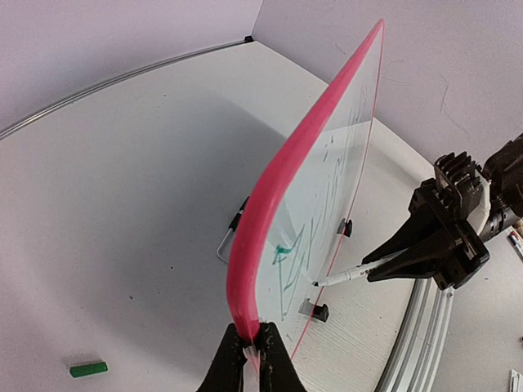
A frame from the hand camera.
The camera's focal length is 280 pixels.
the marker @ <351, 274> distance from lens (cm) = 22
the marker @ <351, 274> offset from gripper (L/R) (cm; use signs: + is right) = 8
